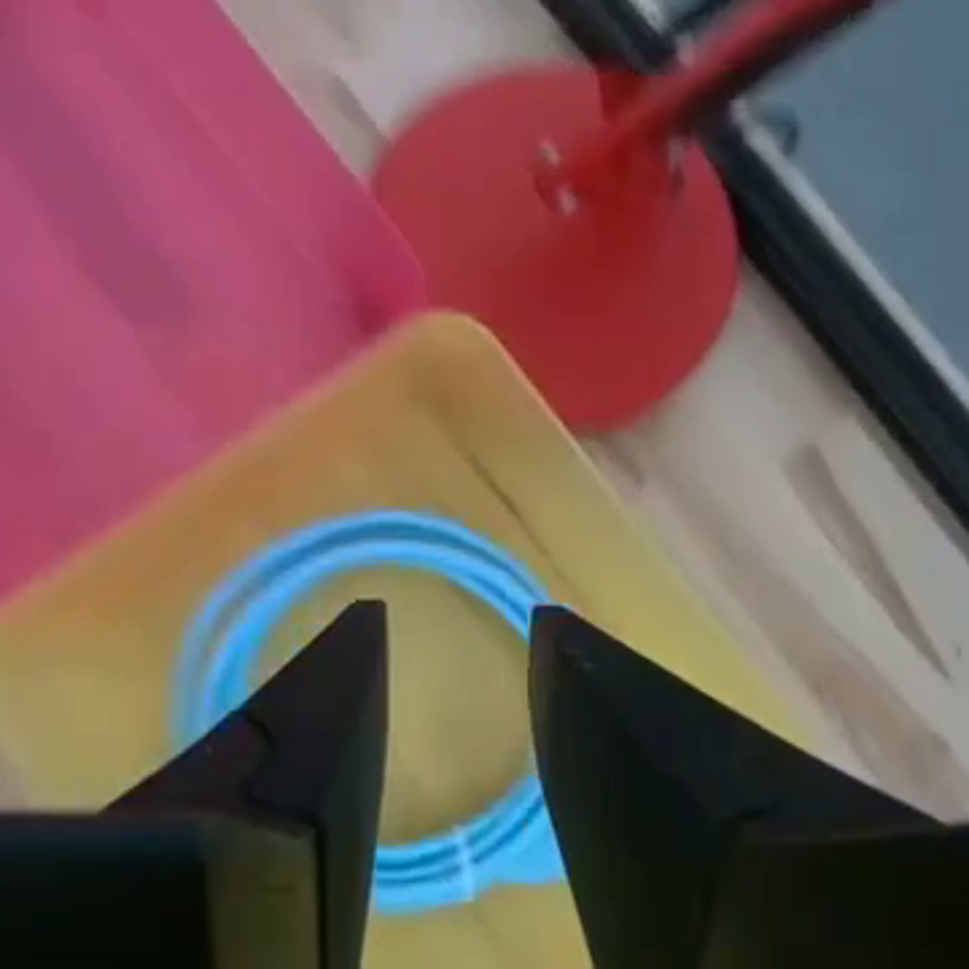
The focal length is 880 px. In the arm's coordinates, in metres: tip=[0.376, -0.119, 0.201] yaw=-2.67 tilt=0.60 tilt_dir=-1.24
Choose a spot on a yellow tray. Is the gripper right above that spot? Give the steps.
Yellow tray: pixel (426, 432)
Where the gripper would land: (354, 675)
Error right in the image ≈ 0.025 m
Error up in the image ≈ 0.089 m
Image right, in the arm's axes = (cos(yaw), sin(yaw)) = (cos(-2.67), sin(-2.67)) = (-0.891, -0.454)
Image up, in the arm's axes = (-sin(yaw), cos(yaw)) = (0.454, -0.891)
Move = error right * image right + error up * image up = 0.025 * (-0.891, -0.454) + 0.089 * (0.454, -0.891) = (0.018, -0.091) m
Target = tip + move = (0.376, -0.119) + (0.018, -0.091) = (0.394, -0.210) m
Distance to move = sqrt(0.018^2 + (-0.091)^2) = 0.093 m
Lined up (within 0.02 m)? 0.093 >= 0.02, so no
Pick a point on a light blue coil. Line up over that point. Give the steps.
Light blue coil: pixel (434, 873)
Where the gripper would land: (354, 675)
Error right in the image ≈ 0.025 m
Error up in the image ≈ -0.063 m
Image right, in the arm's axes = (cos(yaw), sin(yaw)) = (cos(-2.67), sin(-2.67)) = (-0.891, -0.454)
Image up, in the arm's axes = (-sin(yaw), cos(yaw)) = (0.454, -0.891)
Move = error right * image right + error up * image up = 0.025 * (-0.891, -0.454) + (-0.063) * (0.454, -0.891) = (-0.051, 0.045) m
Target = tip + move = (0.376, -0.119) + (-0.051, 0.045) = (0.325, -0.074) m
Distance to move = sqrt((-0.051)^2 + 0.045^2) = 0.068 m
Lined up before moving (within 0.02 m)? 0.068 >= 0.02, so no
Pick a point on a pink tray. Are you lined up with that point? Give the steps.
Pink tray: pixel (28, 246)
Where the gripper would land: (354, 675)
Error right in the image ≈ -0.127 m
Error up in the image ≈ 0.158 m
Image right, in the arm's axes = (cos(yaw), sin(yaw)) = (cos(-2.67), sin(-2.67)) = (-0.891, -0.454)
Image up, in the arm's axes = (-sin(yaw), cos(yaw)) = (0.454, -0.891)
Move = error right * image right + error up * image up = -0.127 * (-0.891, -0.454) + 0.158 * (0.454, -0.891) = (0.185, -0.083) m
Target = tip + move = (0.376, -0.119) + (0.185, -0.083) = (0.561, -0.202) m
Distance to move = sqrt(0.185^2 + (-0.083)^2) = 0.203 m
Lined up (within 0.02 m)? 0.203 >= 0.02, so no
